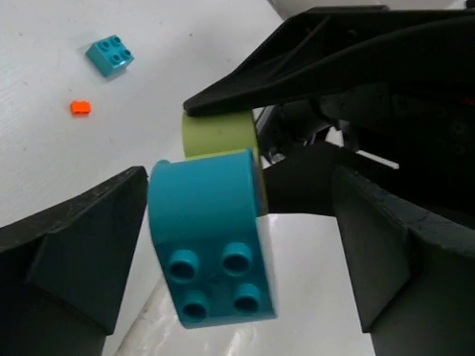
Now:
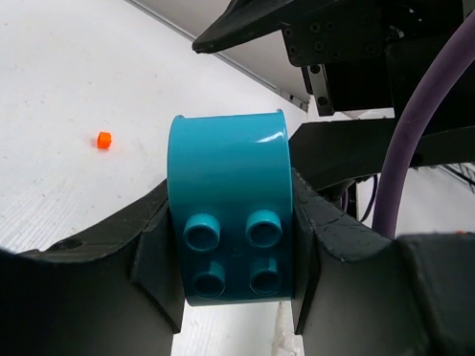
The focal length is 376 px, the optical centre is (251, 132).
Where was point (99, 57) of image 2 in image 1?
out of view
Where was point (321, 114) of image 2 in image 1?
moved
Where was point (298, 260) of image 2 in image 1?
on the gripper
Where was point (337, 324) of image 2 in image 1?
on the gripper
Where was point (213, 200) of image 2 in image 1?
moved
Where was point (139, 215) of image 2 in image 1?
on the gripper
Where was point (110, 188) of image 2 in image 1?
[12, 19]
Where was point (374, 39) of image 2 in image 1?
moved
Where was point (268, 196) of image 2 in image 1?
moved
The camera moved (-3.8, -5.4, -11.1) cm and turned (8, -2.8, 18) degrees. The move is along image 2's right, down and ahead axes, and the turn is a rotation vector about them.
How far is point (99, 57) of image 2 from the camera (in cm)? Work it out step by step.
Match in image 1: out of view, so can't triangulate
Depth by eye ≈ 61.7 cm
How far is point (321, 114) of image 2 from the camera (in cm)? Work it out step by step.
Match in image 1: it moved, so can't triangulate
Depth by eye ≈ 22.3 cm
